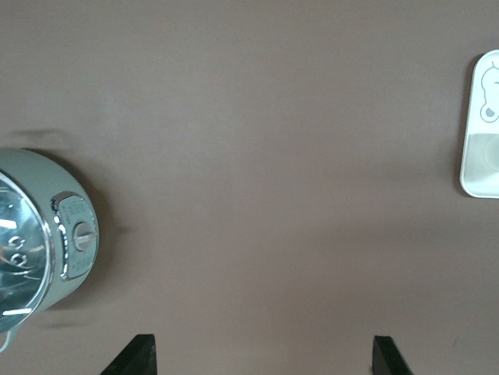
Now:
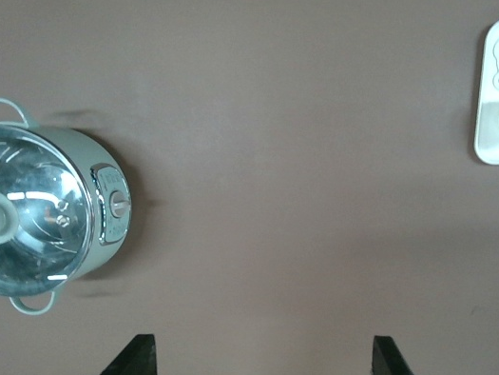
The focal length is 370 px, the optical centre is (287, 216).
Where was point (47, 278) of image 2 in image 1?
[3, 314]
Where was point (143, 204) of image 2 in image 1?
[112, 230]
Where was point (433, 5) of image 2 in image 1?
[422, 31]
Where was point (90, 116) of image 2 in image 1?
[54, 136]
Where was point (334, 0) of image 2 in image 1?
[318, 22]
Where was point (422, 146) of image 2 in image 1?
[407, 176]
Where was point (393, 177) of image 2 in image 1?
[377, 208]
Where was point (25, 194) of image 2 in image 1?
out of view
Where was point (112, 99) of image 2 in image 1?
[79, 118]
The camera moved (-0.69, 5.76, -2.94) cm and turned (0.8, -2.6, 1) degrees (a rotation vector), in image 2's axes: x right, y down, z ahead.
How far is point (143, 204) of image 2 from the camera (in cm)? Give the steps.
Match in image 1: (112, 230)
Lens distortion: small
Corrected for the turn = (112, 230) rotated by (-0.8, 2.6, -1) degrees = (132, 238)
Shift in y = 238 - 204 = 34 px
Pixels from centre = 238 - 216 = 22 px
Depth = (focal length × move down - pixels from centre × move ahead) / shift = (370 × 5.76 - 22 × (-2.94)) / 34 = (2131.2 - (-64.68)) / 34 = 2195.88 / 34 = 64.6 cm
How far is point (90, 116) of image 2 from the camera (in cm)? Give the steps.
Match in image 1: (54, 136)
Lens distortion: small
Corrected for the turn = (54, 136) rotated by (-0.8, 2.6, -1) degrees = (76, 147)
Shift in y = 147 - 116 = 31 px
Pixels from centre = 147 - 216 = -69 px
Depth = (focal length × move down - pixels from centre × move ahead) / shift = (370 × 5.76 - (-69) × (-2.94)) / 31 = (2131.2 - 202.86) / 31 = 1928.34 / 31 = 62.2 cm
